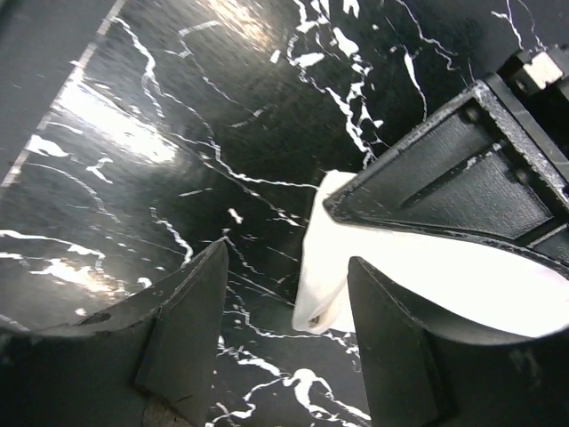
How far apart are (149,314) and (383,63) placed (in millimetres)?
159

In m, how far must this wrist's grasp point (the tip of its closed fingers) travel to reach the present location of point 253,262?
0.04

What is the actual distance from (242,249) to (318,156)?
0.201ft

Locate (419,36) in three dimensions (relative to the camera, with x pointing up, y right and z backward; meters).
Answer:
(0.092, 0.067, -0.177)

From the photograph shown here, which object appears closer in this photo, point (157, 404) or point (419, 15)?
point (157, 404)

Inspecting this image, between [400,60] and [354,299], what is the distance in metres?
0.12

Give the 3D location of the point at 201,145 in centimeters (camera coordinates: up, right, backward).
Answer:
(3.3, -4.0, -16.2)

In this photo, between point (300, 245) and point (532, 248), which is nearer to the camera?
point (532, 248)

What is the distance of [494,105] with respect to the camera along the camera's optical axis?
0.394 feet

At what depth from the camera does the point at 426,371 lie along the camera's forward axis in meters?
0.06

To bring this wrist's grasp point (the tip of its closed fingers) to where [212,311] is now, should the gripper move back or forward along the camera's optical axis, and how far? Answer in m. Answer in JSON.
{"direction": "back", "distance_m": 0.027}

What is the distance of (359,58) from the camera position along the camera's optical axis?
17.2 cm

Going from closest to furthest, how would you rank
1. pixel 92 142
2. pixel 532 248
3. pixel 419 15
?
pixel 532 248
pixel 92 142
pixel 419 15

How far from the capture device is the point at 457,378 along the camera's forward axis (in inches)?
2.08

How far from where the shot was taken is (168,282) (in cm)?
11.0

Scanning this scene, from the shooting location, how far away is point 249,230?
0.18 m

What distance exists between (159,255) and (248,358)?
75 millimetres

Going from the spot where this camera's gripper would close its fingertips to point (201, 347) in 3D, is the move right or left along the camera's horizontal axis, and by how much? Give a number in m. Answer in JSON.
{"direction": "left", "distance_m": 0.025}

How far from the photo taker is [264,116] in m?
0.17

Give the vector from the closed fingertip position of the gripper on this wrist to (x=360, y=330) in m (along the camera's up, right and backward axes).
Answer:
(-0.020, 0.027, 0.029)

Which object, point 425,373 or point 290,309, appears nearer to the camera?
point 425,373

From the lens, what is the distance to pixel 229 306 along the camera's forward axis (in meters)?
0.18

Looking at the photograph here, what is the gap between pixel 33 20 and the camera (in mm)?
138

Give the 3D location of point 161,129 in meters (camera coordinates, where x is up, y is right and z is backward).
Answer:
(0.040, -0.057, -0.157)

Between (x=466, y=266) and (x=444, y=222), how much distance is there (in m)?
0.08

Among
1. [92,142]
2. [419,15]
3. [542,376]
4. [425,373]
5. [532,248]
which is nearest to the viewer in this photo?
[542,376]

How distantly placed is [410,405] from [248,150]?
12.8 centimetres
